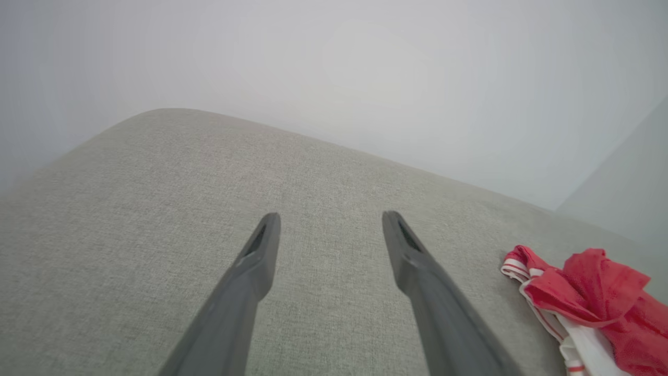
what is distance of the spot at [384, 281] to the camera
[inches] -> about 9.0 inches
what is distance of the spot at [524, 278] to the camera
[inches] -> about 10.4 inches
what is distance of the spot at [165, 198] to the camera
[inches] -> about 9.9 inches
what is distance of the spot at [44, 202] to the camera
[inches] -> about 8.6 inches
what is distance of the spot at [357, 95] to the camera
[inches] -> about 21.9 inches
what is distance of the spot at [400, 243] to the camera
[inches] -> about 3.3 inches
